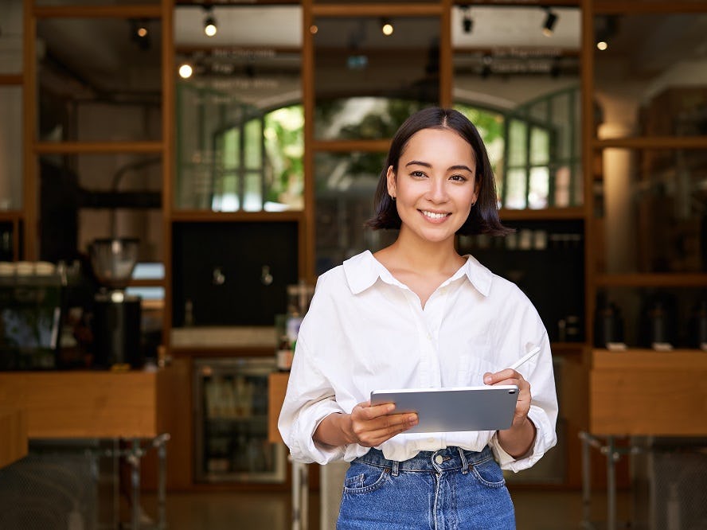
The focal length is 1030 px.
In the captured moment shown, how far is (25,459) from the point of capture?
4.28 metres

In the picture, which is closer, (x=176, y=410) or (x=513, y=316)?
(x=513, y=316)

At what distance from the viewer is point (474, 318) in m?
1.89

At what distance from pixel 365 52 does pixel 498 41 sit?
0.78m

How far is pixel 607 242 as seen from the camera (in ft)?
19.7

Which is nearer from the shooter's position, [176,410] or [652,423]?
[652,423]

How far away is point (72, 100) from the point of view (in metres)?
6.08

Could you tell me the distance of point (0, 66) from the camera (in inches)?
238

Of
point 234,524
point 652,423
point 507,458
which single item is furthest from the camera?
point 234,524

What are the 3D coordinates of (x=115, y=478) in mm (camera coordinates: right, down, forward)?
(-1046, 938, 4548)

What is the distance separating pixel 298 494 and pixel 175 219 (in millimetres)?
2171

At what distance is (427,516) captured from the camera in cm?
181

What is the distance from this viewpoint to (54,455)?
4.34m

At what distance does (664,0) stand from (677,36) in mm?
224

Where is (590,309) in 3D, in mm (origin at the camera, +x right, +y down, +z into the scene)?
(1360, 258, 5921)

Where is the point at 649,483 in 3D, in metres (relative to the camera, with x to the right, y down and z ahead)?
(1.30, 0.96, 4.51)

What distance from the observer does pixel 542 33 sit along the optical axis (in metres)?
6.06

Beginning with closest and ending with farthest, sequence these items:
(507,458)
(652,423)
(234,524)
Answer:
(507,458)
(652,423)
(234,524)

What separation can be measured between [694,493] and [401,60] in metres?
2.97

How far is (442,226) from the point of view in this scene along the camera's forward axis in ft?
6.26

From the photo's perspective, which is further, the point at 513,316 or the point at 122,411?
the point at 122,411

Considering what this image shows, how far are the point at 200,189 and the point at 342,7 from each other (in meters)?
1.34

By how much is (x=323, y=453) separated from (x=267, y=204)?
4.28 meters
